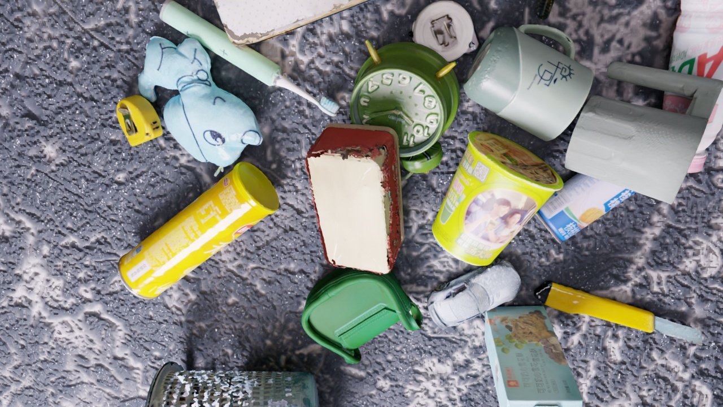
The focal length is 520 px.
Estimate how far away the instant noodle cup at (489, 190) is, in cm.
57.7
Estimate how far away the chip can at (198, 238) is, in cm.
64.0
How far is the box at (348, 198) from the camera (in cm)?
57.0
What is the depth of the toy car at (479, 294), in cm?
65.0
